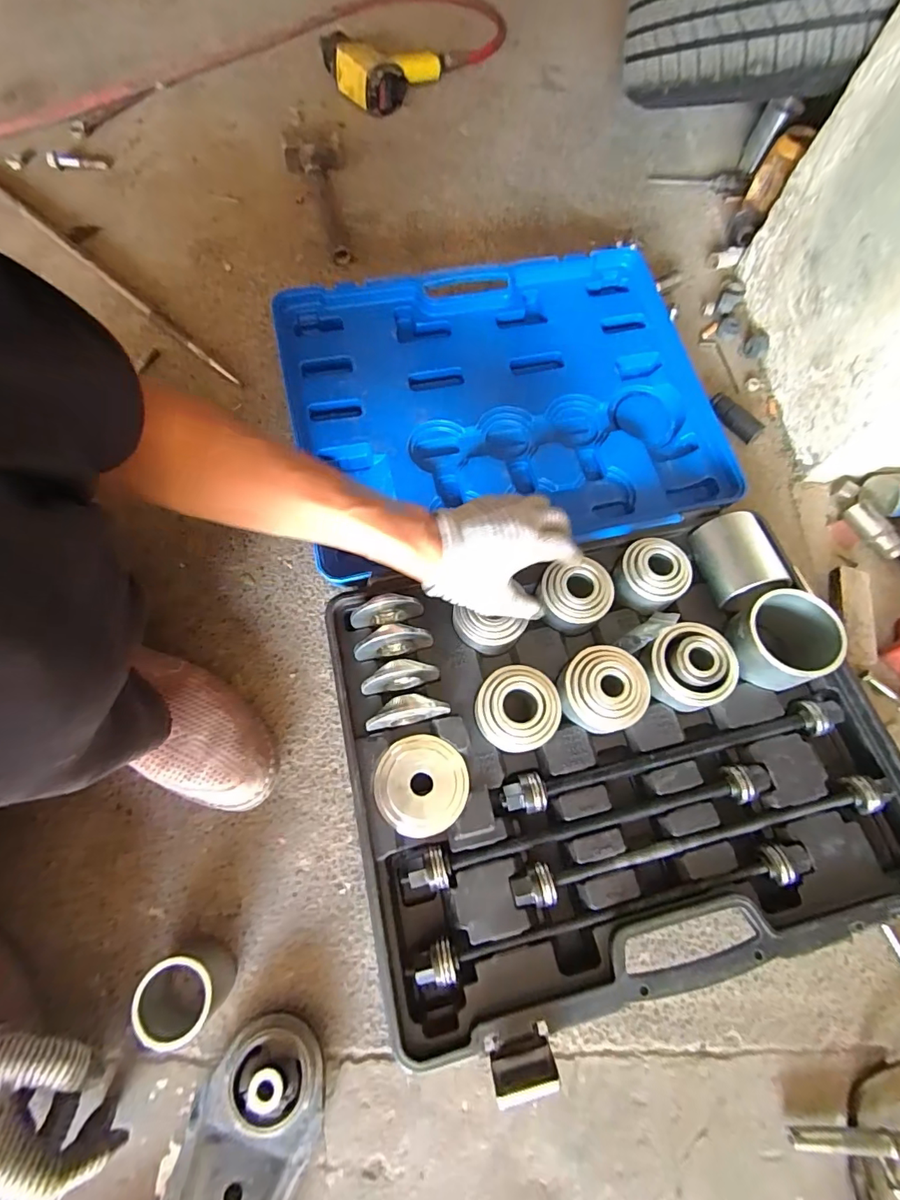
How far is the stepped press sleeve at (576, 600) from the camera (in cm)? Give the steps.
Edges: (537, 593), (615, 593)
Actual span ≈ 8.0 cm
Span in pixels = 615 - 537 = 78 px
Focal length ≈ 490 px
Distance from the camera = focal length · actual span / span in pixels = 490 · 8.0 / 78 = 50.3 cm
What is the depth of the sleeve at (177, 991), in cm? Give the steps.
Edges: (220, 944), (140, 1047)
Actual span ≈ 10.5 cm
Span in pixels = √((220 - 140)² + (1047 - 944)²) = 130 px
Distance from the camera = focal length · actual span / span in pixels = 490 · 10.5 / 130 = 39.6 cm
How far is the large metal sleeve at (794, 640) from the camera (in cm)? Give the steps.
Edges: (726, 635), (847, 635)
Actual span ≈ 11.8 cm
Span in pixels = 847 - 726 = 121 px
Distance from the camera = focal length · actual span / span in pixels = 490 · 11.8 / 121 = 47.8 cm
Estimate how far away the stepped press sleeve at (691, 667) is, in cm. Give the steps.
Edges: (645, 667), (738, 667)
Actual span ≈ 9.1 cm
Span in pixels = 738 - 645 = 93 px
Distance from the camera = focal length · actual span / span in pixels = 490 · 9.1 / 93 = 47.9 cm
